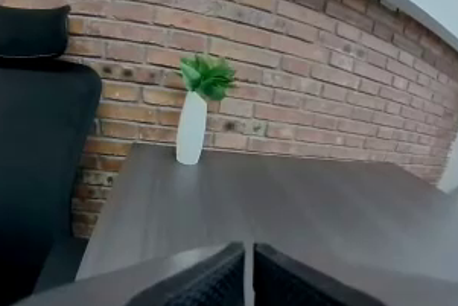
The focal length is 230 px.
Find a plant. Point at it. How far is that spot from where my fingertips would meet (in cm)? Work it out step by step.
Where the fingertips would meet: at (261, 236), depth ≈ 11.0 cm
Plant: at (207, 78), depth ≈ 56.1 cm
Forward = object depth − fingertip depth = 56.1 − 11.0 = 45.1 cm
Right of the fingertips ≈ -10.2 cm
Down from the fingertips ≈ -18.3 cm
Distance = √(forward² + right² + down²) = √(45.1² + (-10.2)² + (-18.3)²) = 49.7 cm
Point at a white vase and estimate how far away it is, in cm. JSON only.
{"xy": [190, 134], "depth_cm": 60.4}
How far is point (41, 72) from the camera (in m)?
0.467
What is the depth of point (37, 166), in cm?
45.1
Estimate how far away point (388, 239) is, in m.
0.447
